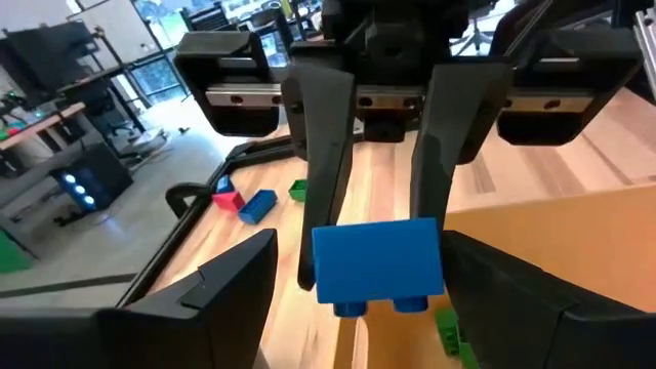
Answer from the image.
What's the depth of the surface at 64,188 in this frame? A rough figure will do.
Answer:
That's 301 cm.
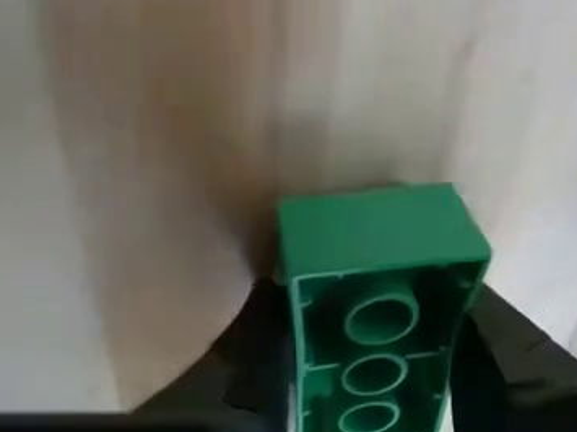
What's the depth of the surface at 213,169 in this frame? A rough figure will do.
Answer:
That's 10 cm.
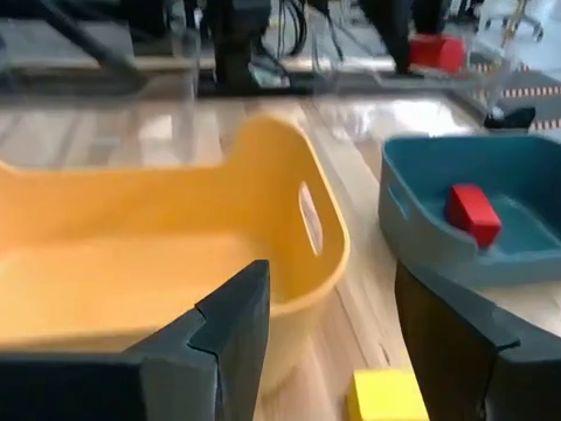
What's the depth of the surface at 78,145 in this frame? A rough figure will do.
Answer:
That's 47 cm.
